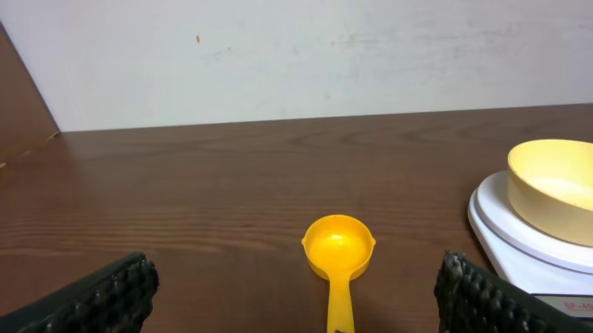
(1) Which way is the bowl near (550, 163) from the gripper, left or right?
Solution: Right, judging by the image.
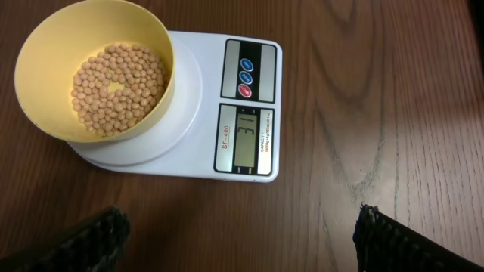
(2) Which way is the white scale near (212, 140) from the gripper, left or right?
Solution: Left, judging by the image.
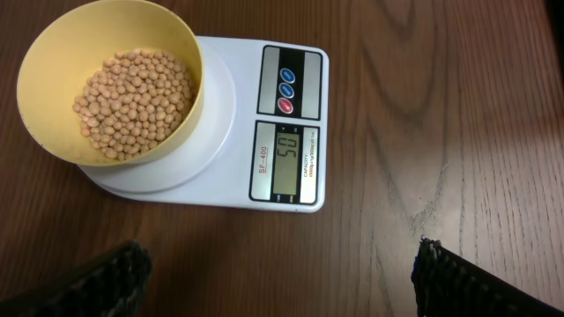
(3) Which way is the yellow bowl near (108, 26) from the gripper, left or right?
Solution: Left, judging by the image.
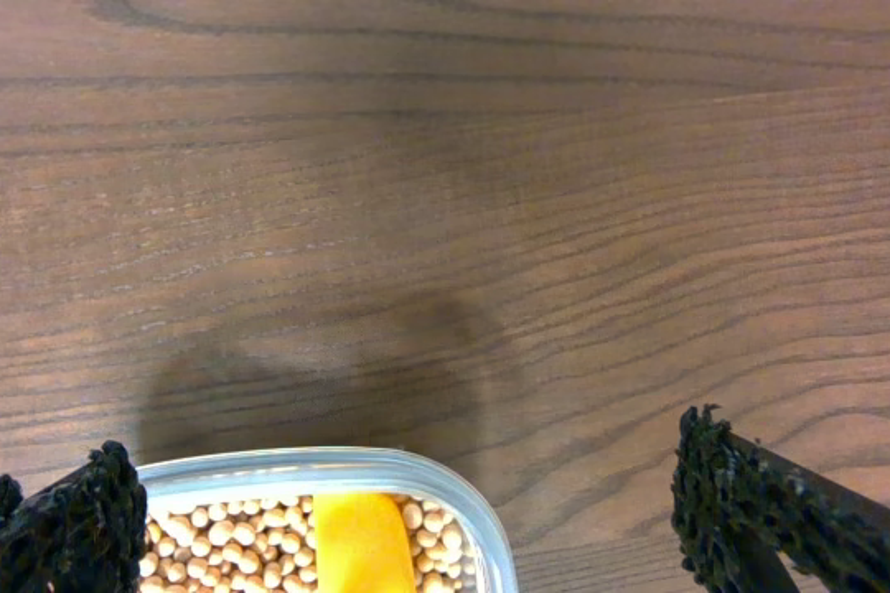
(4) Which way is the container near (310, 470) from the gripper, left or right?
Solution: Left, judging by the image.
